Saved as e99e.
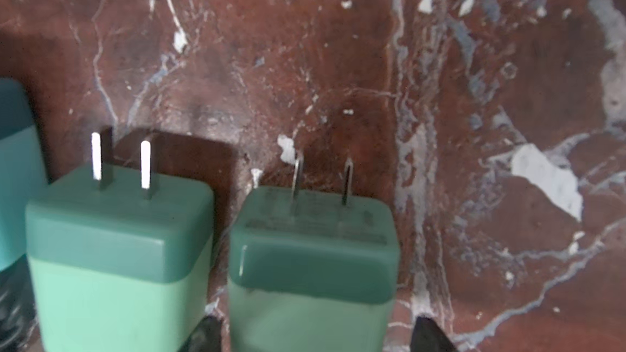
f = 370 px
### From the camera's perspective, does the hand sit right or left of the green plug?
right

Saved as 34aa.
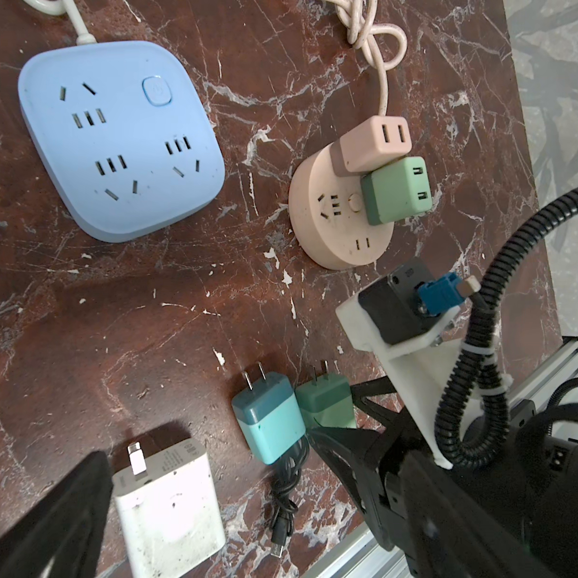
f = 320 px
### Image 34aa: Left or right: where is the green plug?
right

